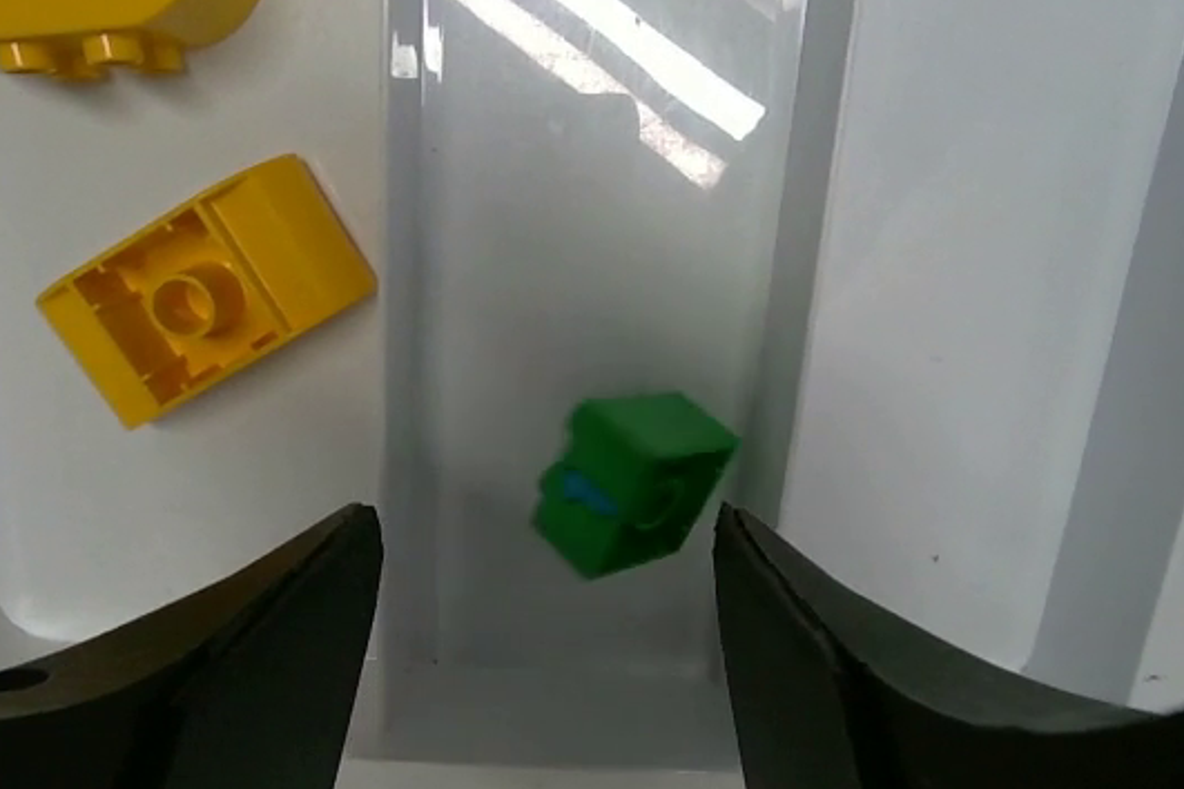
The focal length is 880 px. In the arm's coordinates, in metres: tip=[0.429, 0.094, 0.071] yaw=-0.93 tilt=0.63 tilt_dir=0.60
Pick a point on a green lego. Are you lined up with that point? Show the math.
Green lego: pixel (632, 480)
Spot straight below the gripper: (547, 488)
Error right in the image ≈ 0.016 m
Error up in the image ≈ 0.004 m
Image right, in the arm's axes = (cos(yaw), sin(yaw)) = (cos(-0.93), sin(-0.93)) = (0.598, -0.802)
Image up, in the arm's axes = (-sin(yaw), cos(yaw)) = (0.802, 0.598)
Move = error right × image right + error up × image up = 0.016 × (0.598, -0.802) + 0.004 × (0.802, 0.598) = (0.013, -0.010) m
New position = tip + move = (0.429, 0.094) + (0.013, -0.010) = (0.442, 0.084) m
Distance to move = √(0.013² + (-0.010)²) = 0.016 m
Lined up (within 0.02 m)? 0.016 < 0.02, so yes
